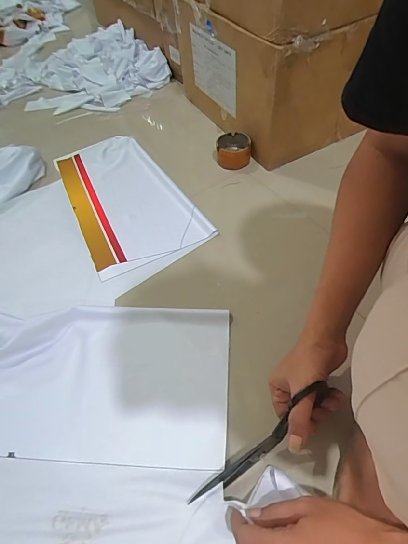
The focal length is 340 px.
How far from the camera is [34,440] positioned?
466mm

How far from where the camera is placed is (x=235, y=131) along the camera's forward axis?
0.80 m

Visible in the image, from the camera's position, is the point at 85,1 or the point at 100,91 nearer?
the point at 100,91

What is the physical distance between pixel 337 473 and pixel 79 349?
40.6cm

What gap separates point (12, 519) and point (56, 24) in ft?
5.00

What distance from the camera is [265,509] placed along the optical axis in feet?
1.23

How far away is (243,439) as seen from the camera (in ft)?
1.48

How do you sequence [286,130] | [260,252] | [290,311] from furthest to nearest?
[286,130] > [260,252] > [290,311]

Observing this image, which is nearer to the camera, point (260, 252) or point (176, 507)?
point (176, 507)

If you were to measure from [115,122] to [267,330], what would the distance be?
0.76 metres

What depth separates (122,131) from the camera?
100.5 cm

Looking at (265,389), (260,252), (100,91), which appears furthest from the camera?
(100,91)

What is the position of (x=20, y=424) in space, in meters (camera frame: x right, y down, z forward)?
(-0.257, 0.215, 0.479)

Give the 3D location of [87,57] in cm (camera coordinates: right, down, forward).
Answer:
(-37.6, -68.9, 109.5)

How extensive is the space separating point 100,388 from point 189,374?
0.14 metres

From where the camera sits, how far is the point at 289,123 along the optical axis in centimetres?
71.6

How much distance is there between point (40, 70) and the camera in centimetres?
107.2

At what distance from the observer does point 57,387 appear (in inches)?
20.06

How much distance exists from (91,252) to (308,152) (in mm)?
551

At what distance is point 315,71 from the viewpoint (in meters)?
0.64

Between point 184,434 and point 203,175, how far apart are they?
0.76 metres

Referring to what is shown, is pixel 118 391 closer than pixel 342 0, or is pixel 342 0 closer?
pixel 118 391

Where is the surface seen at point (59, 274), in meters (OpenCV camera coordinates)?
(-0.271, 0.004, 0.638)
